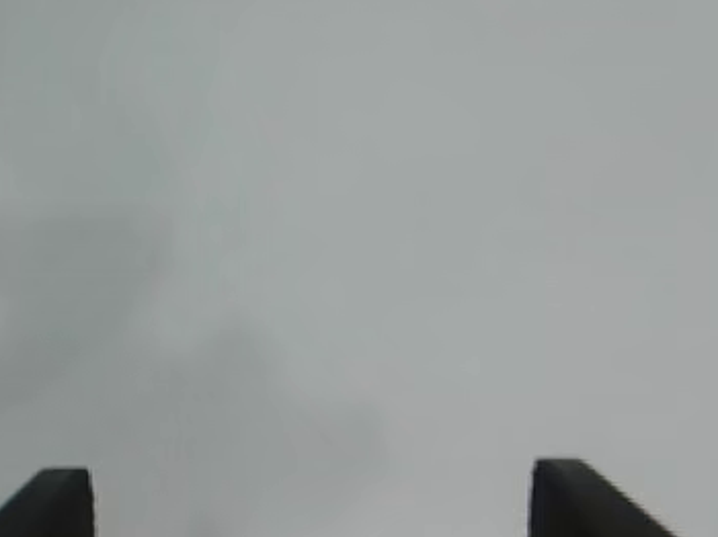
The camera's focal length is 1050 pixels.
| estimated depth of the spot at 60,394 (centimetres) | 33.9 |
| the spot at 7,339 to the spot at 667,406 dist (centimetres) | 21.8 |
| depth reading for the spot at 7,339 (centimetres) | 35.5 |
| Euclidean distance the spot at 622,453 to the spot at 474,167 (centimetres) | 13.4 |
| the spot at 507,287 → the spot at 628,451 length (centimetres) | 7.3 |
